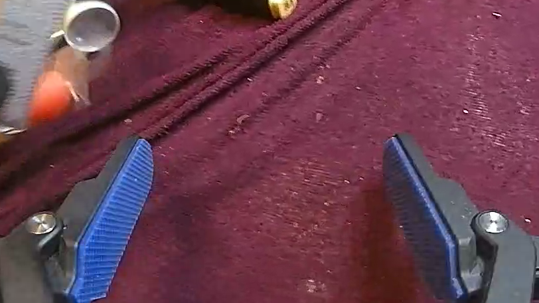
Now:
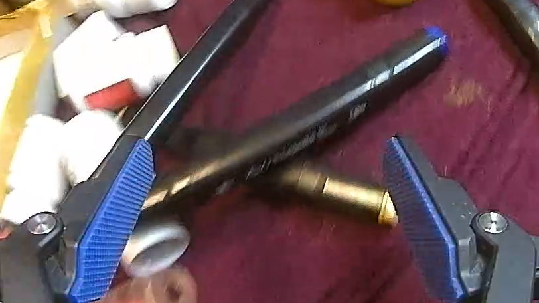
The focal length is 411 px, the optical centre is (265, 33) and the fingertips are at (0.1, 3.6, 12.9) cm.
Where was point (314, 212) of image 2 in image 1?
[225, 8]
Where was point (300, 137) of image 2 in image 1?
out of view
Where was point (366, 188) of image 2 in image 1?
out of view
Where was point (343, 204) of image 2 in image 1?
out of view
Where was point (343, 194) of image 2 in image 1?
out of view
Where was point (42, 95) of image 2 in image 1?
out of view
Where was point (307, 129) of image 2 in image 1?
out of view
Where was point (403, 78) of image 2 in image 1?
out of view
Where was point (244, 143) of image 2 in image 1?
out of view
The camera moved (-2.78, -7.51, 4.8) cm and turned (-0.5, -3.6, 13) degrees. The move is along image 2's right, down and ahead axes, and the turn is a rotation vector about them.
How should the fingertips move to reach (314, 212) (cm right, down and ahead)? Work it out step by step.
Match in image 1: (225, 8)
Lens distortion: large, but it has little effect on this depth
Without the rotation = (225, 8) rotated by (0.5, 3.6, -13) degrees = (246, 11)
Shift in y = 11 - 212 = -201 px
Pixels from centre = 11 - 33 = -22 px
Depth = (focal length * move down - pixels from centre * move ahead) / shift = (411 * (-7.51) - (-22) * 4.8) / (-201) = (-3086.61 - (-105.6)) / (-201) = -2981.01 / (-201) = 14.8 cm
Right of the camera: about 1.9 cm
Down from the camera: about 6.9 cm
From the fingertips = (right, down, depth) - fingertips = (1.9, 6.9, 14.8) - (0.1, 3.6, 12.9) = (1.8, 3.3, 1.9) cm
Between the fingers? no
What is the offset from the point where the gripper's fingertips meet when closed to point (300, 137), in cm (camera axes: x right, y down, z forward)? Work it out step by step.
Match in image 1: out of view, so can't triangulate
Depth by eye: about 14.0 cm
Right of the camera: about 1.2 cm
Down from the camera: about 3.7 cm
From the fingertips = (right, down, depth) - fingertips = (1.2, 3.7, 14.0) - (0.1, 3.6, 12.9) = (1.1, 0.1, 1.1) cm
Between the fingers? maybe
